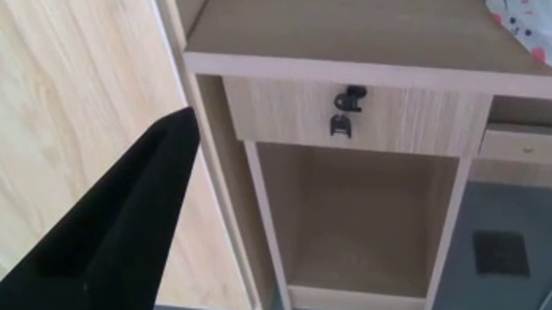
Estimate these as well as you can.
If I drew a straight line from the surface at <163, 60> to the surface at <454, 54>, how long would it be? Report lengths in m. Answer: 0.294
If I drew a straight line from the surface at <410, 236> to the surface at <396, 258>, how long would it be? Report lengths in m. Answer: 0.054
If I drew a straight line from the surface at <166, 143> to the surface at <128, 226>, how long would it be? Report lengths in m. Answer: 0.025
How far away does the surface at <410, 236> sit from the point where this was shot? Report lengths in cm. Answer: 97.9
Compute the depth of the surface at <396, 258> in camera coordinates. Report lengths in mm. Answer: 957
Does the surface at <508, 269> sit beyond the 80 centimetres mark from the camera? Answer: yep
